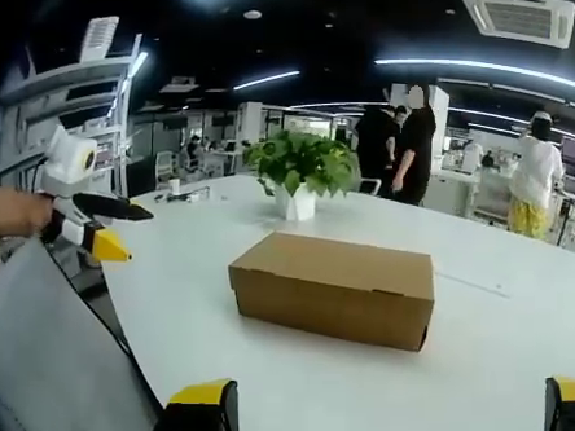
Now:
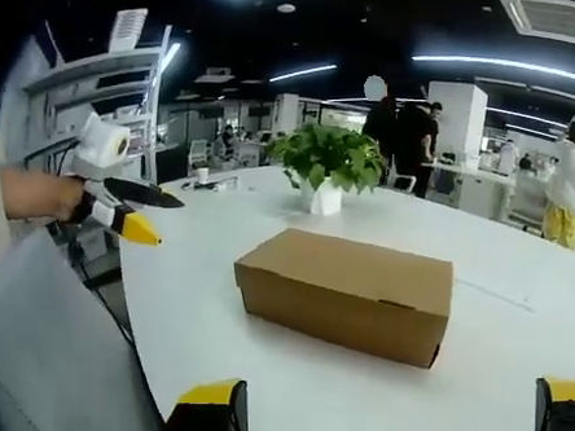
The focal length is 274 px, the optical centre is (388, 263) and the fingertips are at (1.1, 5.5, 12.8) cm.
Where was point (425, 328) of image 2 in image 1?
[413, 314]
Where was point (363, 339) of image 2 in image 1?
[353, 329]
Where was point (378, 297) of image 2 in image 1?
[371, 287]
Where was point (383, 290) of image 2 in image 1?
[373, 282]
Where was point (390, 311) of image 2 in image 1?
[380, 300]
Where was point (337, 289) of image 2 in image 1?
[330, 283]
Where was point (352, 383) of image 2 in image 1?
[345, 371]
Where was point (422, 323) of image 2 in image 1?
[410, 310]
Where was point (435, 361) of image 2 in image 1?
[424, 344]
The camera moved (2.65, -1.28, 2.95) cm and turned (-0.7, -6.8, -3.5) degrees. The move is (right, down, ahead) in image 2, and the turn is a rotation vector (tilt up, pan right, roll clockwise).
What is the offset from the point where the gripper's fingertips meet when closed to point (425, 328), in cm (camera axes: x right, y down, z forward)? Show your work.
Match in image 1: (413, 314)
Lens distortion: small
Without the rotation = (413, 314) rotated by (0.7, 6.8, 3.5) degrees = (443, 314)
Parallax in x = 443 − 425 = 18 px
Pixels from centre = 443 − 388 = 55 px
Depth = (focal length × move right − pixels from centre × move ahead) ÷ parallax = (274 × 2.65 − 55 × 2.95) ÷ 18 = (726.1 − 162.25) ÷ 18 = 563.85 ÷ 18 = 31.3 cm
Right of the camera ≈ 4.4 cm
Down from the camera ≈ 7.6 cm
Offset = (right, down, depth) − fingertips = (4.4, 7.6, 31.3) − (1.1, 5.5, 12.8) = (3.3, 2.1, 18.5) cm
Would closing now pinch that exact spot? no
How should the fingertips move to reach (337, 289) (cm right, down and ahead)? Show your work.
Match in image 1: (330, 283)
Lens distortion: small
Without the rotation = (330, 283) rotated by (0.7, 6.8, 3.5) degrees = (362, 277)
Parallax in x = 362 − 337 = 25 px
Pixels from centre = 362 − 388 = -26 px
Depth = (focal length × move right − pixels from centre × move ahead) ÷ parallax = (274 × 2.65 − (-26) × 2.95) ÷ 25 = (726.1 − (-76.7)) ÷ 25 = 802.8 ÷ 25 = 32.1 cm
Right of the camera = (x − centre x) × depth ÷ focal length = (337 − 388) × 32.1 ÷ 274 = -6.0 cm
Down from the camera = (y − centre y) × depth ÷ focal length = (289 − 263) × 32.1 ÷ 274 = 3.0 cm
Offset = (right, down, depth) − fingertips = (-6.0, 3.0, 32.1) − (1.1, 5.5, 12.8) = (-7.1, -2.5, 19.3) cm
Would closing now pinch that exact spot? no
